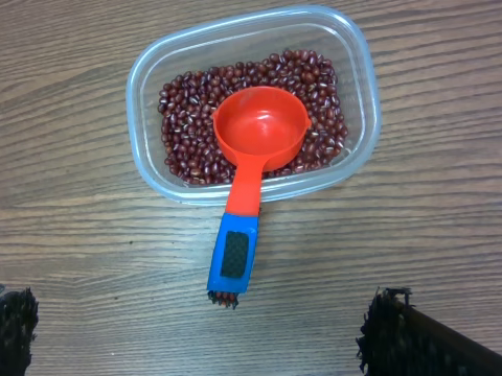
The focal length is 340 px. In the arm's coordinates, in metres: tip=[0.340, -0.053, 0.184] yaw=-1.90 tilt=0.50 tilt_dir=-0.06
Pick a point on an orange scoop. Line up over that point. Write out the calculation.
Orange scoop: pixel (261, 124)
Where the gripper would land: (230, 257)
Error right in the image ≈ 0.019 m
Error up in the image ≈ 0.091 m
Image right, in the arm's axes = (cos(yaw), sin(yaw)) = (cos(-1.90), sin(-1.90)) = (-0.323, -0.946)
Image up, in the arm's axes = (-sin(yaw), cos(yaw)) = (0.946, -0.323)
Move = error right * image right + error up * image up = 0.019 * (-0.323, -0.946) + 0.091 * (0.946, -0.323) = (0.080, -0.047) m
Goal = tip + move = (0.340, -0.053) + (0.080, -0.047) = (0.420, -0.100) m
Distance to move = sqrt(0.080^2 + (-0.047)^2) = 0.093 m
Lined up before the move (within 0.02 m)? 0.093 >= 0.02, so no
